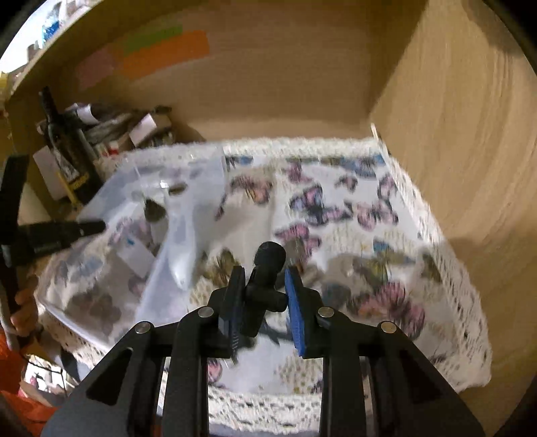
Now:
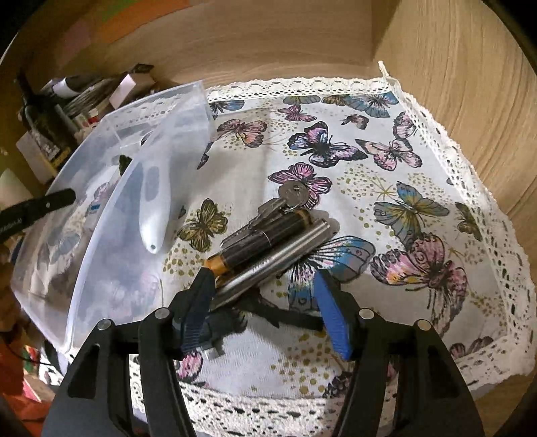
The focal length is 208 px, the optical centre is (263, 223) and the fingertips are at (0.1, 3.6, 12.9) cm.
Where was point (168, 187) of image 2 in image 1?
[193, 234]
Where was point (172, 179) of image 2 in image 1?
[196, 227]
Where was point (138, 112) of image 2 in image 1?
[157, 154]
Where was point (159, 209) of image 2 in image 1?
[186, 252]
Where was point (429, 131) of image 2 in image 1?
[407, 192]
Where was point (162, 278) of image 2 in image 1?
[189, 307]
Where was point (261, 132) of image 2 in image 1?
[267, 191]
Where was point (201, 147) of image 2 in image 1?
[217, 200]
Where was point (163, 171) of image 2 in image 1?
[189, 221]
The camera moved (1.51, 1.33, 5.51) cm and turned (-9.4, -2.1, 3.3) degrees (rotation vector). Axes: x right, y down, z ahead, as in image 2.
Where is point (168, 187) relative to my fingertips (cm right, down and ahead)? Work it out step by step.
Match in image 1: (193, 234)
Lens distortion: too large to triangulate
Depth by eye ≈ 17.5 cm
Right of the camera ≈ -8.7 cm
Down from the camera ≈ -3.3 cm
From the fingertips = (right, down, depth) − fingertips = (-8.7, -3.3, 17.5) − (0.1, 3.6, 12.9) = (-8.8, -6.9, 4.6) cm
Would closing now pinch that exact spot? no
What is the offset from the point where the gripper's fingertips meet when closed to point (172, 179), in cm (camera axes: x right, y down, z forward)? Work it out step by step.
Match in image 1: (196, 227)
Lens distortion: too large to triangulate
Depth by eye ≈ 18.8 cm
Right of the camera ≈ -9.0 cm
Down from the camera ≈ -4.3 cm
From the fingertips = (right, down, depth) − fingertips = (-9.0, -4.3, 18.8) − (0.1, 3.6, 12.9) = (-9.1, -7.9, 5.9) cm
Would closing now pinch that exact spot? no
